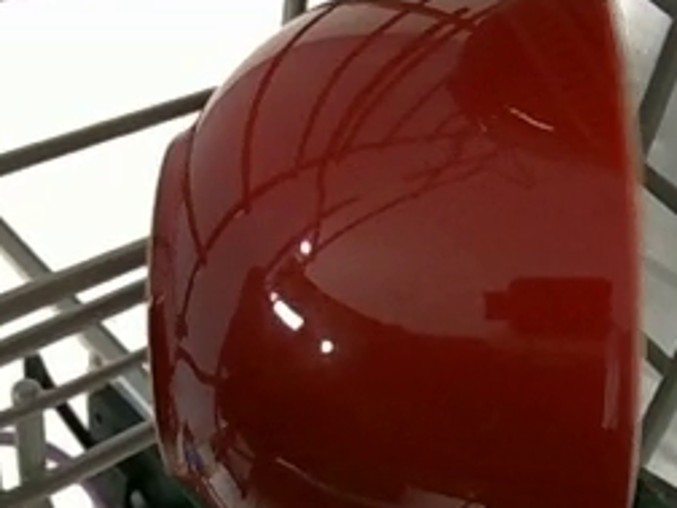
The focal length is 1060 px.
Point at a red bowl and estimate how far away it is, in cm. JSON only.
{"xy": [396, 337], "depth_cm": 12.4}
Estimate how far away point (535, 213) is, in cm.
12.3
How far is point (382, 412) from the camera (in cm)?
12.6
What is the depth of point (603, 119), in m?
0.125
